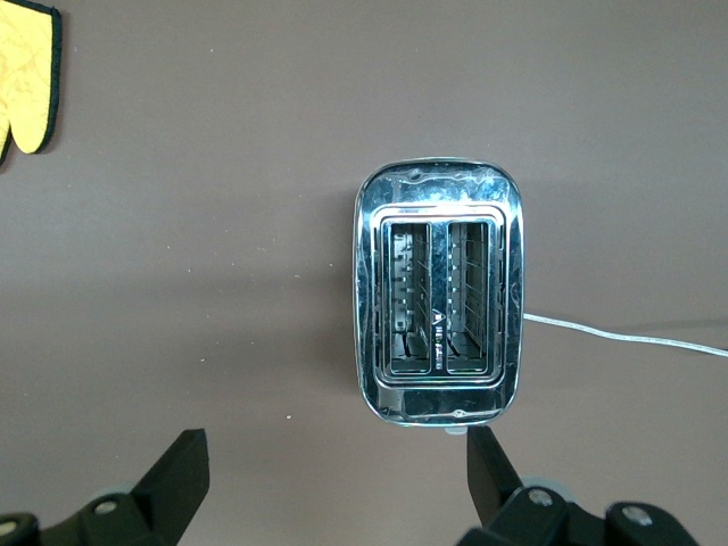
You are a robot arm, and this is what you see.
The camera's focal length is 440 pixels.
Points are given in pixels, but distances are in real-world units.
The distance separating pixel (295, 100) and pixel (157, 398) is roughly 440 mm.
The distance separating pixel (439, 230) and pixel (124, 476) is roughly 564 mm.
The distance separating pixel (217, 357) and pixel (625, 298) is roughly 546 mm.
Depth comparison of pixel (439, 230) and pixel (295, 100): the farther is pixel (295, 100).
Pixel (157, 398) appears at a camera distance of 600 mm.
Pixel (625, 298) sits 573 mm from the camera.
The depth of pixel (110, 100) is 562 mm.
